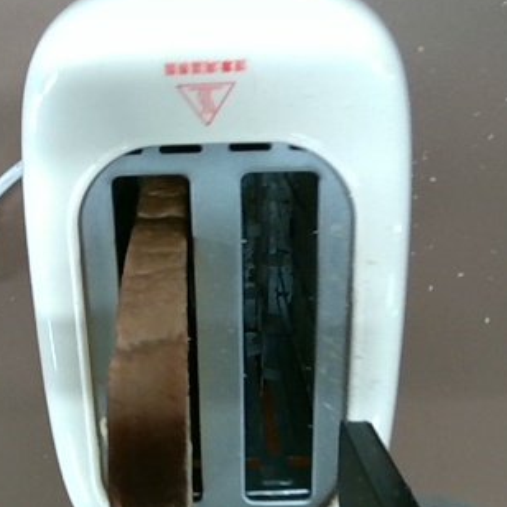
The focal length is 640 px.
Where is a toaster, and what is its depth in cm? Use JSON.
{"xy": [213, 89], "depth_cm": 19.1}
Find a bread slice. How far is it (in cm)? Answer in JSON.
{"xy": [152, 399], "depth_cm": 15.3}
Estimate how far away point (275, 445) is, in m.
0.24
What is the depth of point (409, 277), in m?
0.39
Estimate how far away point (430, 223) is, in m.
0.37
